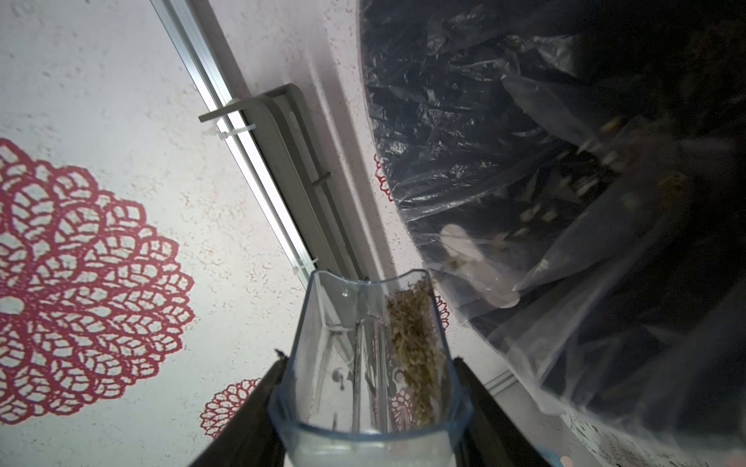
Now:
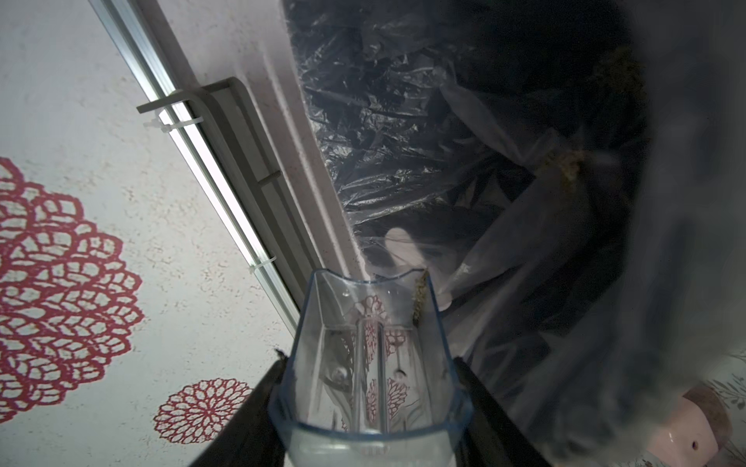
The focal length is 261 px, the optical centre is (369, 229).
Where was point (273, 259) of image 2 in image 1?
[315, 261]
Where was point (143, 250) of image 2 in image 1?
[196, 253]
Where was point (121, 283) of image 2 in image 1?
[176, 284]
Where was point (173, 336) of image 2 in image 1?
[219, 336]
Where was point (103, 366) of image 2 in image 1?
[157, 363]
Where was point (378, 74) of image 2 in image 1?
[438, 69]
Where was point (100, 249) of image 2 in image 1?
[159, 251]
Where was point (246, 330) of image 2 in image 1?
[286, 331]
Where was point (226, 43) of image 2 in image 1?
[275, 53]
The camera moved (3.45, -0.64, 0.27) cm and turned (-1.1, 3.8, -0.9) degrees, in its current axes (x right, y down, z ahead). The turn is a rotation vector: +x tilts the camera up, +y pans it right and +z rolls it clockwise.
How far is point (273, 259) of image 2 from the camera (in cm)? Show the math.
Same point in image 1: (315, 261)
Lens distortion: small
Without the rotation = (315, 261) rotated by (1.1, -3.8, 0.9) degrees = (296, 255)
Disparity in x = 296 - 273 = 23 px
Pixels from centre = 296 - 369 = -73 px
Depth = (focal length · move right - pixels from centre · move ahead) / disparity = (261 · 3.45 - (-73) · 0.27) / 23 = (900.45 - (-19.71)) / 23 = 920.16 / 23 = 40.0 cm
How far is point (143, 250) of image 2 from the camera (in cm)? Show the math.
Same point in image 1: (196, 253)
Lens distortion: small
Without the rotation = (196, 253) rotated by (1.1, -3.8, 0.9) degrees = (170, 246)
Disparity in x = 170 - 143 = 27 px
Pixels from centre = 170 - 369 = -199 px
Depth = (focal length · move right - pixels from centre · move ahead) / disparity = (261 · 3.45 - (-199) · 0.27) / 27 = (900.45 - (-53.73)) / 27 = 954.18 / 27 = 35.3 cm
